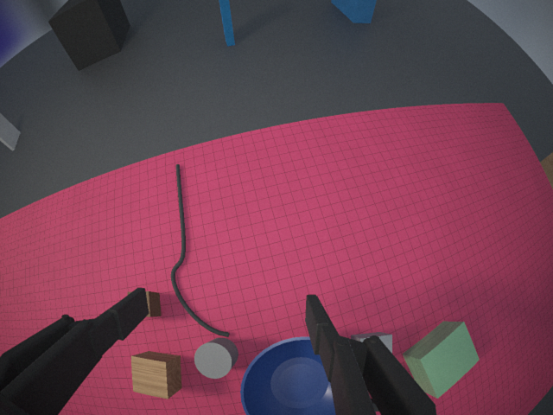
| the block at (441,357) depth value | 199 mm |
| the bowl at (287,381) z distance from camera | 231 mm |
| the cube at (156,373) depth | 199 mm |
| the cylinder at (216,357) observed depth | 208 mm |
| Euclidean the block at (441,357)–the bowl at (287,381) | 172 mm |
